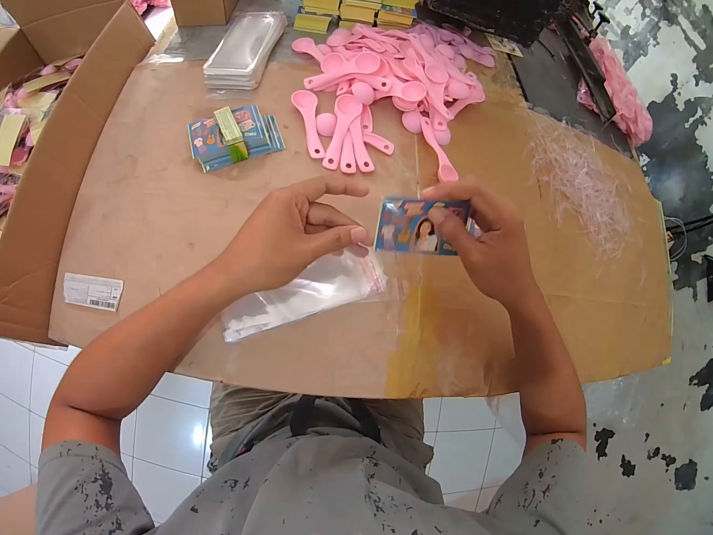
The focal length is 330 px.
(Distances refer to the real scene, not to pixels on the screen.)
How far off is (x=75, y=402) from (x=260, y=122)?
1.310 feet

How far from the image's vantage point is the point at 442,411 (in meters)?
1.219

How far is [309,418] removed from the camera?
0.442 metres

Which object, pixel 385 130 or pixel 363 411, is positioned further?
pixel 363 411

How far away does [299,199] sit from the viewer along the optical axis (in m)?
0.284

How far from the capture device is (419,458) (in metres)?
0.489

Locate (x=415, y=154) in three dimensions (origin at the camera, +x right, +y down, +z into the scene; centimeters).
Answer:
(8.4, -15.4, 43.7)

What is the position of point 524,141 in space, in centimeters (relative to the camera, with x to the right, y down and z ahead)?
(30.1, -21.0, 49.7)

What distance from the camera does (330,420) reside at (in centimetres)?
46.6

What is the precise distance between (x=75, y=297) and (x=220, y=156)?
0.858ft

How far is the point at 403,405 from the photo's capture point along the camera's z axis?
1.850ft

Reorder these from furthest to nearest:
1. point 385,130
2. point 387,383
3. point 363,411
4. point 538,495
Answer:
point 363,411 → point 385,130 → point 387,383 → point 538,495

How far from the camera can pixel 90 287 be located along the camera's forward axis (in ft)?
1.011

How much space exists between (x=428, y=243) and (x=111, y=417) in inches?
15.14

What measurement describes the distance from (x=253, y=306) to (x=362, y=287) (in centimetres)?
12.3

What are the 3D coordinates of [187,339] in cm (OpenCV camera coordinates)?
(-15.6, 7.0, 27.8)

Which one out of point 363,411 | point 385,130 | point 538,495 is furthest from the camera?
point 363,411

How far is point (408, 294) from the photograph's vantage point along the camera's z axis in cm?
38.7

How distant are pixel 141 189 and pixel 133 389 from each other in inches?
9.70

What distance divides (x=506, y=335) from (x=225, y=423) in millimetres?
465

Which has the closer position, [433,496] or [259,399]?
[433,496]

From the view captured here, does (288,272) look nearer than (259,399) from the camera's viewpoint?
Yes

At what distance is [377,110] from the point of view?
0.441 m
